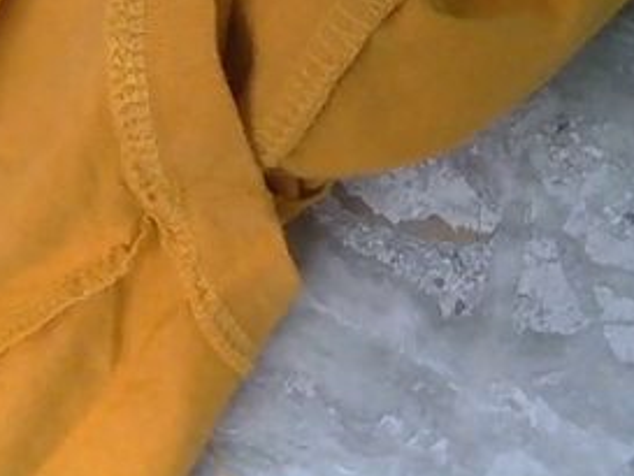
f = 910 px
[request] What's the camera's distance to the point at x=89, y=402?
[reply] Around 0.20 m.
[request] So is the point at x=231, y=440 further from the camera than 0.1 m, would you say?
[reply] Yes.
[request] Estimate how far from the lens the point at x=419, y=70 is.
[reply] Around 0.15 m.
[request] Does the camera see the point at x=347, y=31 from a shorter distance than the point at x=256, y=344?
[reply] Yes.
